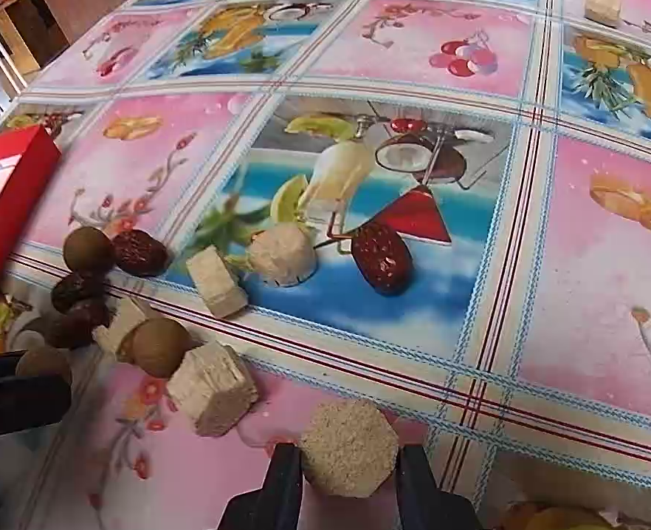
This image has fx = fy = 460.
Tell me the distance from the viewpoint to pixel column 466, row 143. 20.0 centimetres or so.
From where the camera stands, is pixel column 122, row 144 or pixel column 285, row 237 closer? It looks like pixel column 285, row 237 is nearer.
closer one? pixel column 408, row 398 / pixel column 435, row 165 I'd say pixel column 408, row 398.
